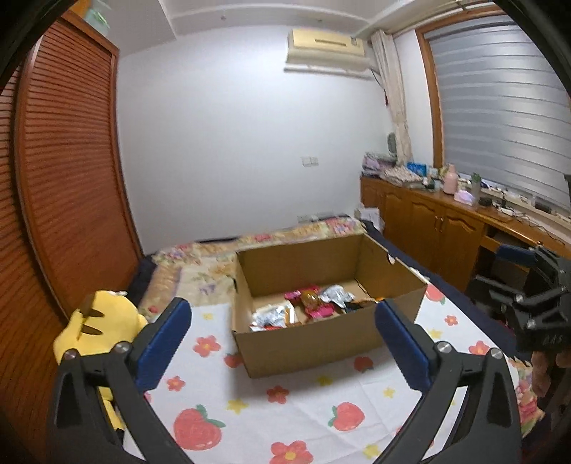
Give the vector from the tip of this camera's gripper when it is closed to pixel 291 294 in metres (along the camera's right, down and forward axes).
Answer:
(0.018, 0.095, 0.353)

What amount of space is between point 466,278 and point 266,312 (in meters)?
1.446

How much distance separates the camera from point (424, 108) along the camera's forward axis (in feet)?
4.938

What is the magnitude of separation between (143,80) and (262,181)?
1693 millimetres

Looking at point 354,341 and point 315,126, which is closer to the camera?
point 354,341

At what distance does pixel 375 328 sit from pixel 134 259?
4.027 ft

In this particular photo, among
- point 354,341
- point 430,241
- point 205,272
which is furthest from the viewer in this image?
point 430,241

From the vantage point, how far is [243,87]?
5.586 feet

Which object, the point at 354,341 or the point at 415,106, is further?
the point at 415,106

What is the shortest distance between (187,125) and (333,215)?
5.949 ft

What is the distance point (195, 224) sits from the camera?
6.921 ft

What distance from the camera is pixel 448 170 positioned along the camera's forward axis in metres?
1.329

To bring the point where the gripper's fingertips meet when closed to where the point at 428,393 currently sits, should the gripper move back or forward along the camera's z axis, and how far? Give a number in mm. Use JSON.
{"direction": "back", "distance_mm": 88}

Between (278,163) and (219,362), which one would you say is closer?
(219,362)

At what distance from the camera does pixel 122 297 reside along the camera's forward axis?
551 millimetres

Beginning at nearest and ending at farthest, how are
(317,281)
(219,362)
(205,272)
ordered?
(219,362), (317,281), (205,272)

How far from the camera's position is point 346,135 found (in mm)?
2106

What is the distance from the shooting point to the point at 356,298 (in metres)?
0.463

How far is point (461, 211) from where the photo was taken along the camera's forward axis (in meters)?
1.090

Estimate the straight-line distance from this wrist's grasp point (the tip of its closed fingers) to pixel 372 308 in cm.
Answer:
19.8

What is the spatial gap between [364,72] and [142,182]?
8.748 feet

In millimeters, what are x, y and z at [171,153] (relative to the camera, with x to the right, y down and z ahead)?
(-1071, -793, 1784)

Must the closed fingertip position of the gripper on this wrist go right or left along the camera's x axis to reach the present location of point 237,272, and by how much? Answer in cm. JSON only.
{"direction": "left", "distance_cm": 8.8}

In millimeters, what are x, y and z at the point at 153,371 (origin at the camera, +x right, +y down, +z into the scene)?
(-52, 53, 63)

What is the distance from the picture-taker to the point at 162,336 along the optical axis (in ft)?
0.249

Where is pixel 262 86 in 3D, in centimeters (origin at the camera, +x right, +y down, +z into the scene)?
(-20.9, -143.1, 173.7)

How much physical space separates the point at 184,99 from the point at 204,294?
1.797 m
